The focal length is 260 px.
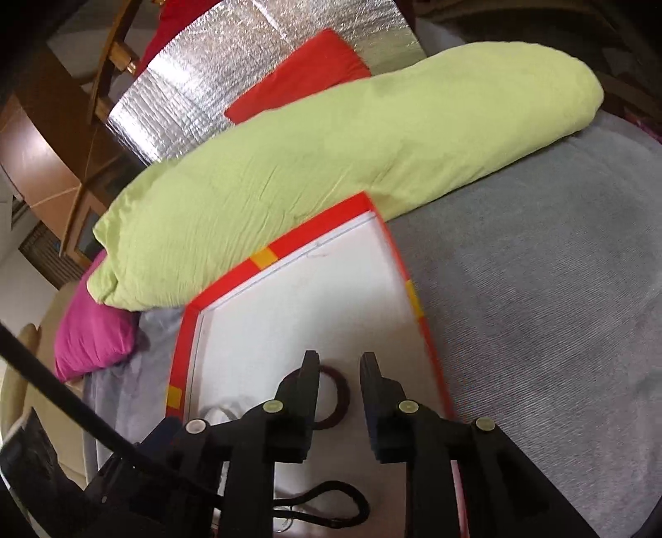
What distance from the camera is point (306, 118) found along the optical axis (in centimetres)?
19.7

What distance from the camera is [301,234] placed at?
0.790 ft

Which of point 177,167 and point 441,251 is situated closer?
point 441,251

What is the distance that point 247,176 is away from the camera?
8.44 inches

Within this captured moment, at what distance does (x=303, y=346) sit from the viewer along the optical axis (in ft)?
0.620

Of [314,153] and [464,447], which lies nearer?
[464,447]

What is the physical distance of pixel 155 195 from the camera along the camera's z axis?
0.829 ft

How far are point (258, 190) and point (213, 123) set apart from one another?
0.687 m

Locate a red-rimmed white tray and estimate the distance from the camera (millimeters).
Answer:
(265,258), 259 millimeters

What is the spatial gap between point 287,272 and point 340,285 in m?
0.072

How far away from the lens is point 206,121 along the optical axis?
61.1 cm

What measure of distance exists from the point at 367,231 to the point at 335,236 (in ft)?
0.111

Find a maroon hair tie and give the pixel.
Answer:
(335, 392)

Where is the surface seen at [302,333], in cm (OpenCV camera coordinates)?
(-2.6, 3.3, 19.7)

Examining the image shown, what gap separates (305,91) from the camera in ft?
1.716

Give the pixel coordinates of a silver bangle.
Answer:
(219, 414)

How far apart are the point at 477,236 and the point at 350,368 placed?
0.434ft

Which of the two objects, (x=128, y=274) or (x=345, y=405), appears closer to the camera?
(x=345, y=405)

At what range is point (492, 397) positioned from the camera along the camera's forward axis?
0.351 ft

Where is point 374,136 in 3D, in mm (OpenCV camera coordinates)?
(32, -129, 182)
